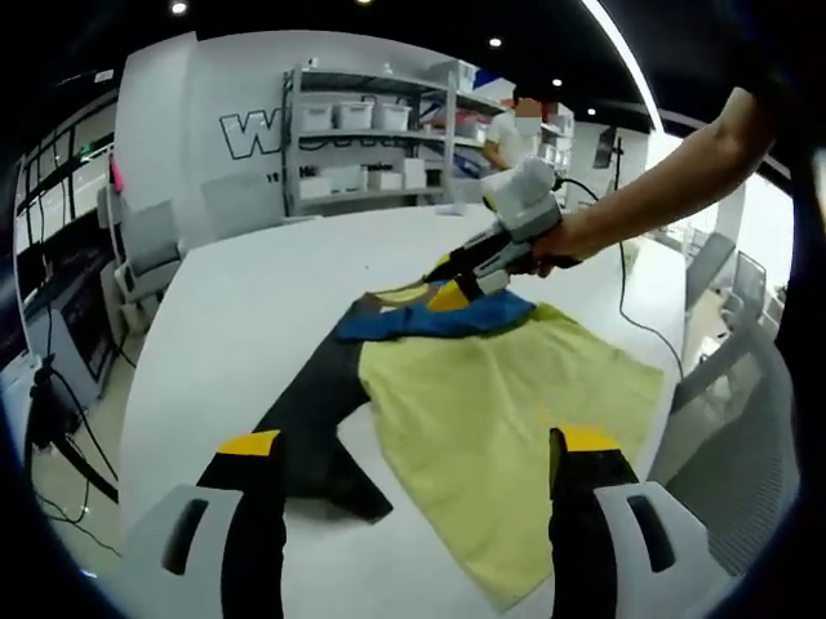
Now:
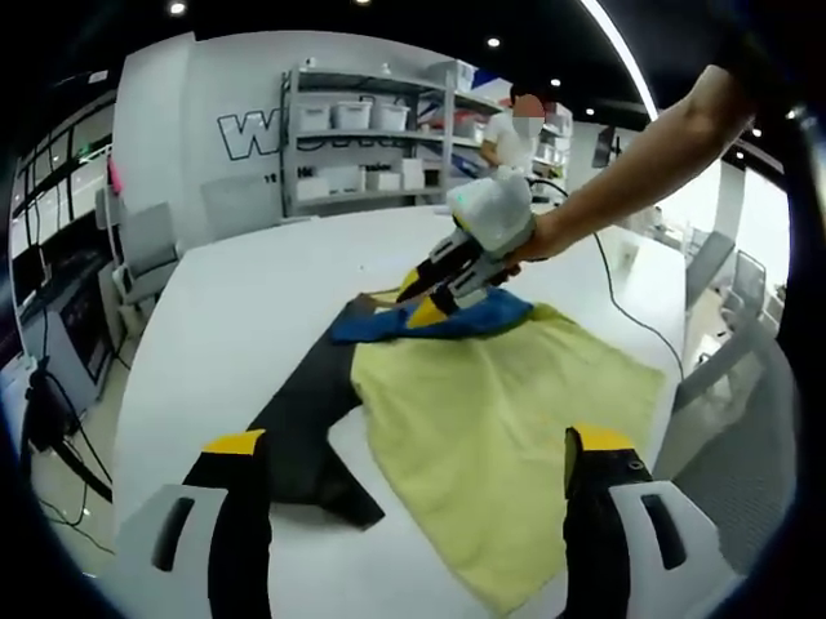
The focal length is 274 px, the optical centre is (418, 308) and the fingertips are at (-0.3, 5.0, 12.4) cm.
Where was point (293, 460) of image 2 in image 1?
[303, 455]
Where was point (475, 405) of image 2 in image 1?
[480, 402]
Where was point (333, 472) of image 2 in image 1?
[343, 468]
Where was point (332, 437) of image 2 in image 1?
[341, 434]
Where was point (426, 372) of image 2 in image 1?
[432, 370]
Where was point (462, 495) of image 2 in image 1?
[469, 489]
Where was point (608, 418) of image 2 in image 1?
[608, 417]
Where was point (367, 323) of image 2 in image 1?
[373, 321]
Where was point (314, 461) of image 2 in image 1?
[323, 456]
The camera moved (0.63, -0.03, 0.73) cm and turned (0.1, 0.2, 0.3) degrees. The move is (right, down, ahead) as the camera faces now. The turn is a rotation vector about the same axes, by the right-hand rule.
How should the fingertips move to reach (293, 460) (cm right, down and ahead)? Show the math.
Match in image 1: (303, 455)
Lens distortion: too large to triangulate
Depth: about 17.4 cm
Right of the camera: about -9.7 cm
Down from the camera: about 11.9 cm
Offset = (right, down, depth) - fingertips = (-9.7, 11.9, 17.4) - (-0.3, 5.0, 12.4) = (-9.4, 6.9, 5.0) cm
If I closed now, would that point be between the fingertips? no
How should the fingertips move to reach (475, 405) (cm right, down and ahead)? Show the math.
Match in image 1: (480, 402)
Lens distortion: small
Corrected for the turn = (480, 402) rotated by (-0.1, -0.2, -0.3) degrees = (480, 402)
Disparity in x = 480 - 475 = 5 px, too small to triangulate
Depth: about 25.8 cm
Right of the camera: about 5.7 cm
Down from the camera: about 9.8 cm
Offset = (right, down, depth) - fingertips = (5.7, 9.8, 25.8) - (-0.3, 5.0, 12.4) = (6.0, 4.8, 13.4) cm
If I closed now, would that point be between the fingertips? no
